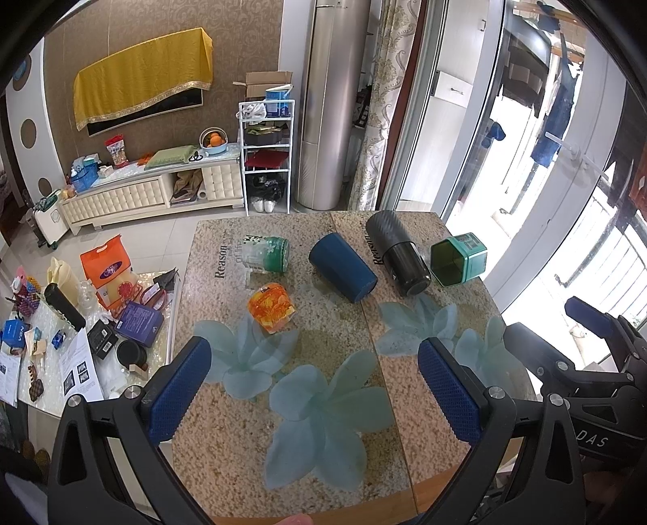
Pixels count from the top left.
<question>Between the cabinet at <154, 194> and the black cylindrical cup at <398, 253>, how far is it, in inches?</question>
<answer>75.4</answer>
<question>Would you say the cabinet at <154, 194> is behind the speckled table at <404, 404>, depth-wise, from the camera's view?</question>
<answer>Yep</answer>
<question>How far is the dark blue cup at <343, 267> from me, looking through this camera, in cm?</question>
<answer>43.5</answer>
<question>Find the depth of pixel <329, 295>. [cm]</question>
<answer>46.6</answer>
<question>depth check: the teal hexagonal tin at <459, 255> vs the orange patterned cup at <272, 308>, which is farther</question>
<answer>teal hexagonal tin</answer>
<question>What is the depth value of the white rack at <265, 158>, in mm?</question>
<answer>1718</answer>
